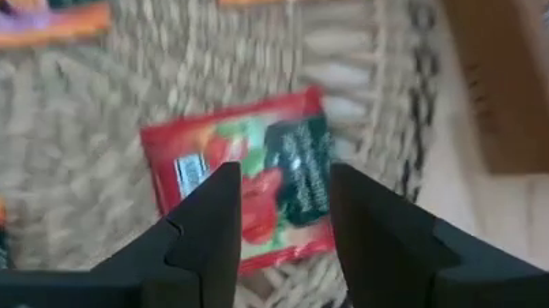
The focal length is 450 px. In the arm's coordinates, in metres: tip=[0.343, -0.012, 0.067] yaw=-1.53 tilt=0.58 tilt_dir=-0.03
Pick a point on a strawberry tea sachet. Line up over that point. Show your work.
Strawberry tea sachet: at (267, 134)
Going straight down, the gripper lands at: (263, 186)
Error right in the picture ≈ 0.002 m
Error up in the picture ≈ 0.021 m
Picture right, in the arm's axes = (cos(yaw), sin(yaw)) = (cos(-1.53), sin(-1.53)) = (0.041, -0.999)
Picture up, in the arm's axes = (-sin(yaw), cos(yaw)) = (0.999, 0.041)
Move = error right × picture right + error up × picture up = 0.002 × (0.041, -0.999) + 0.021 × (0.999, 0.041) = (0.021, -0.001) m
Target = tip + move = (0.343, -0.012) + (0.021, -0.001) = (0.364, -0.013) m
Distance to move = √(0.021² + (-0.001)²) = 0.021 m
Already lined up (within 0.02 m)? 0.021 ≥ 0.02, so no
